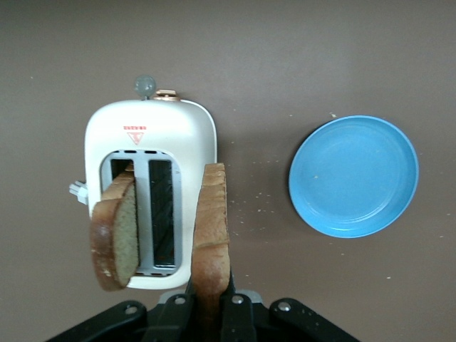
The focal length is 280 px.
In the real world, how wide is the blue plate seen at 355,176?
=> approx. 19.9 cm
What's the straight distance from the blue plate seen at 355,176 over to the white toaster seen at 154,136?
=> approx. 32.7 cm
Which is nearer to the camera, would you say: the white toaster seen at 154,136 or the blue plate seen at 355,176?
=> the white toaster
